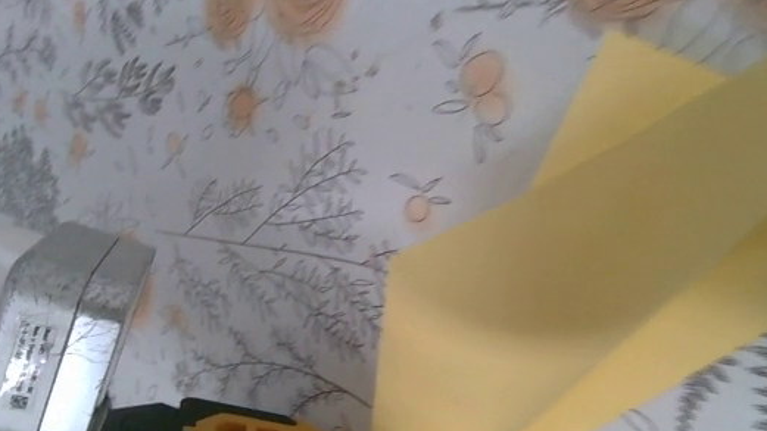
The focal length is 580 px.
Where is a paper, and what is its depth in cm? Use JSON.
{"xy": [477, 402], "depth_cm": 15.6}
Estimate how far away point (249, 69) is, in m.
0.21
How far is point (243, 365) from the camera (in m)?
0.24
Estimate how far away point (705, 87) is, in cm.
12.4
